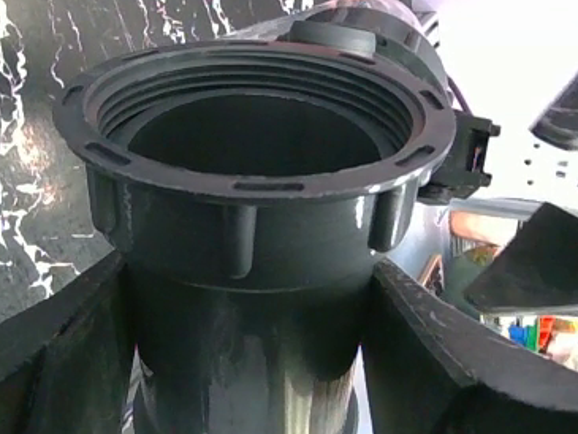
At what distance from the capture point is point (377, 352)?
0.122 metres

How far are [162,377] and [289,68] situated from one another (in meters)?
0.072

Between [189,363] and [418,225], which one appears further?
[418,225]

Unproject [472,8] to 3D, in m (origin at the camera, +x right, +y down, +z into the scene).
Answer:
(0.247, -0.282, 0.829)

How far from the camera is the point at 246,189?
95mm

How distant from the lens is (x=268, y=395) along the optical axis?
0.402 feet

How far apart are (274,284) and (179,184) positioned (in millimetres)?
25

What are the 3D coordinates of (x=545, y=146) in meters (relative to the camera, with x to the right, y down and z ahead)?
(0.226, -0.063, 0.555)

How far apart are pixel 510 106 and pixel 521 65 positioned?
0.236 ft

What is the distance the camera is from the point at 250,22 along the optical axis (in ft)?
1.642

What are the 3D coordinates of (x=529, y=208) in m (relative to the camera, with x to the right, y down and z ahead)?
(0.357, -0.014, 0.939)

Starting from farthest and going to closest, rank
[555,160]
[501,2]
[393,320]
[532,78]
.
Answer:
[532,78] > [501,2] > [555,160] > [393,320]

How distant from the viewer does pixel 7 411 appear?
6.8 centimetres

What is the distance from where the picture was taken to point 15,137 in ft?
1.086

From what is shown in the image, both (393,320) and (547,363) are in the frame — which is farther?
(393,320)

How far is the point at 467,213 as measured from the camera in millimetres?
1021

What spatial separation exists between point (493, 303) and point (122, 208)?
0.184 metres

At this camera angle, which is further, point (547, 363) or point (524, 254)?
point (524, 254)

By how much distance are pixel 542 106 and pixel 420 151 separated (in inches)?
34.26

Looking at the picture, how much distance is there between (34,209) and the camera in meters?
0.350

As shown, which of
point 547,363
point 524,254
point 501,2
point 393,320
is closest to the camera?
point 547,363

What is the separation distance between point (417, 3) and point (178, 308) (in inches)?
32.67

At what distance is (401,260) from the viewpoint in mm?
866
